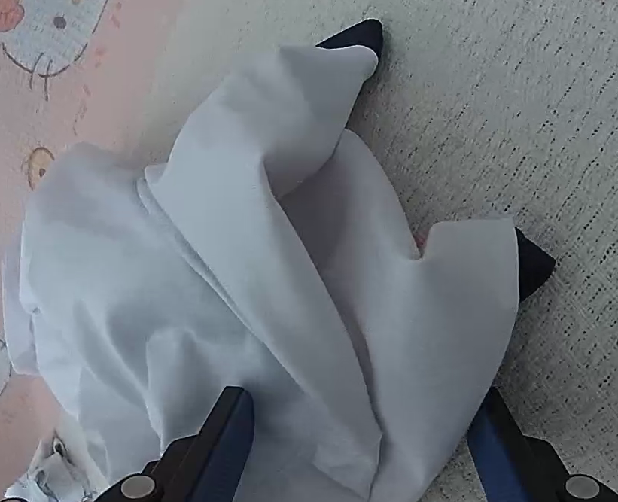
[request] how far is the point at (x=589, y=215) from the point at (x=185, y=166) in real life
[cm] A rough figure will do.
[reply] 11
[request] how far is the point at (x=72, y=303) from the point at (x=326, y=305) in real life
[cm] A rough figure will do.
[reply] 11
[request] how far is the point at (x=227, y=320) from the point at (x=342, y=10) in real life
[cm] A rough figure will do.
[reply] 12
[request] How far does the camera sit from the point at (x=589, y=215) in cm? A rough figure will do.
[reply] 10
